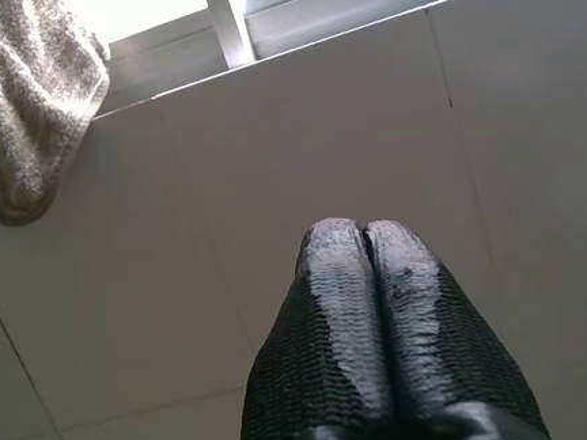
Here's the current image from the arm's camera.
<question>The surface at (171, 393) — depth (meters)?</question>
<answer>0.446 m</answer>
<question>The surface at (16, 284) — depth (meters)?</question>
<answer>0.430 m</answer>
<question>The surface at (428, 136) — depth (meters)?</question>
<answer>0.355 m</answer>
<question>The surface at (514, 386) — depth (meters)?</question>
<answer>0.061 m</answer>
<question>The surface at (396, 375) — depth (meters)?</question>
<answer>0.063 m</answer>
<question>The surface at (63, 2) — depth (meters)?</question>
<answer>0.412 m</answer>
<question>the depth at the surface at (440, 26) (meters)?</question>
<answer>0.332 m</answer>
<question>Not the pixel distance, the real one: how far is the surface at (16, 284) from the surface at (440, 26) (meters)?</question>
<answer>0.358 m</answer>
